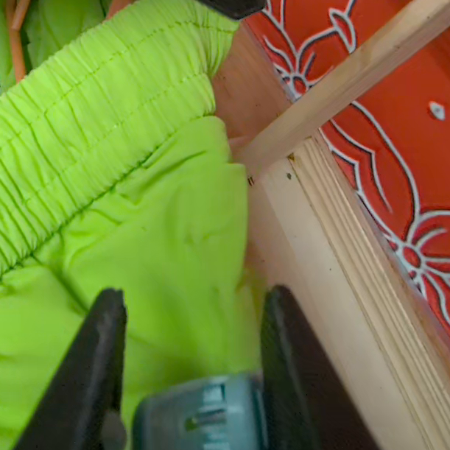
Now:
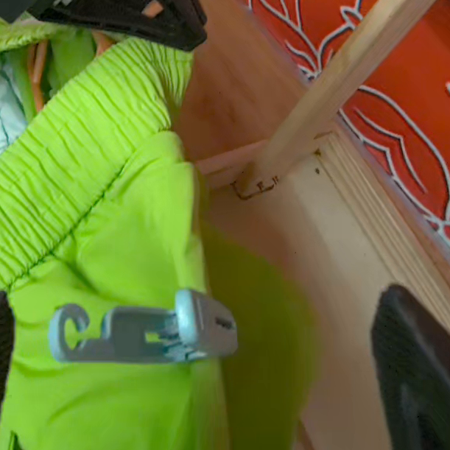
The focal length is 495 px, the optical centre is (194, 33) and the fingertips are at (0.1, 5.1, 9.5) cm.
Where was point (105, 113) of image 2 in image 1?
[134, 80]
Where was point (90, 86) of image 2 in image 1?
[115, 42]
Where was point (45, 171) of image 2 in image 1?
[38, 143]
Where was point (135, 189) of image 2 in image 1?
[164, 188]
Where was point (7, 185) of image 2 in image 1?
out of view
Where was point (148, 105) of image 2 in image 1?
[190, 79]
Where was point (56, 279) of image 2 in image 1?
[42, 294]
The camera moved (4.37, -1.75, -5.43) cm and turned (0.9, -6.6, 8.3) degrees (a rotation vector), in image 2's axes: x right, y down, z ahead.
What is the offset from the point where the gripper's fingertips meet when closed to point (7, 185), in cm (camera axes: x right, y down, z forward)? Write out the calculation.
Match in image 1: out of view, so can't triangulate
Depth: about 22.1 cm
Right of the camera: about -8.3 cm
Down from the camera: about 6.3 cm
From the fingertips = (right, down, depth) - fingertips = (-8.3, 6.3, 22.1) - (0.1, 5.1, 9.5) = (-8.4, 1.2, 12.6) cm
Would closing now pinch that exact spot? no
